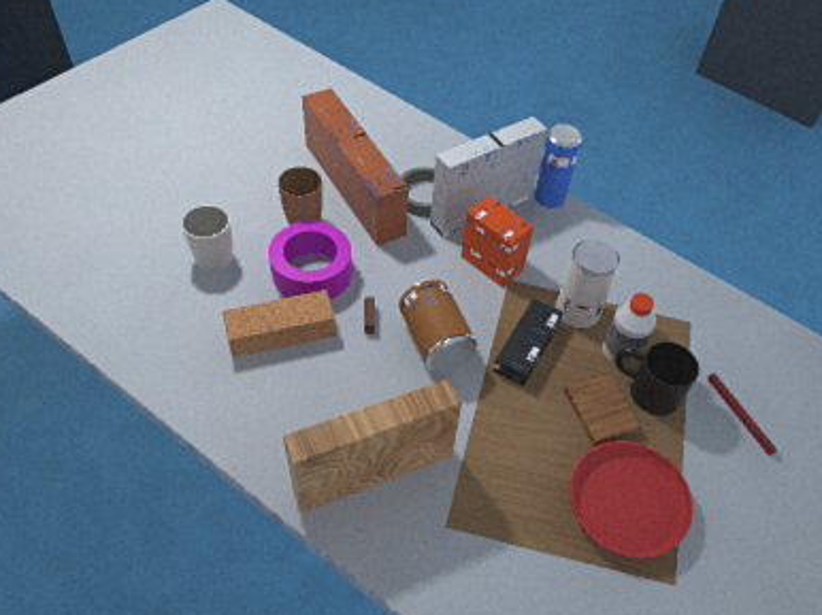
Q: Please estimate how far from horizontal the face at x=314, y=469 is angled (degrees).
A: 89
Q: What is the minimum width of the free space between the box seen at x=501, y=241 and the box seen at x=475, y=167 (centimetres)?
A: 3.7
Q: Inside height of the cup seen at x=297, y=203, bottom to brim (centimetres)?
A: 8.4
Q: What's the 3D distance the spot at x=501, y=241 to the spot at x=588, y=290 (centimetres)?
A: 14.2
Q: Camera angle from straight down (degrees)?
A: 39
